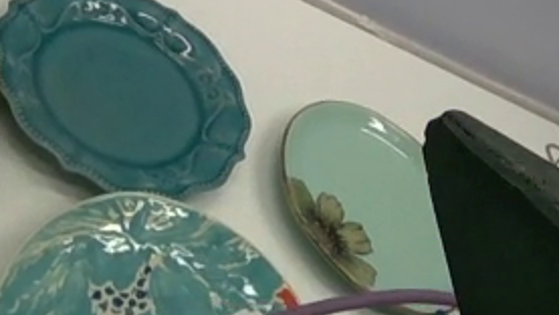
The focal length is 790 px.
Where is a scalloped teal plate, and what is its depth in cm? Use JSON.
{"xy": [116, 85], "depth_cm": 59.5}
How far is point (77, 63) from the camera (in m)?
0.589
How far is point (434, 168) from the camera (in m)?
0.149
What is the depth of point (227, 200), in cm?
58.2
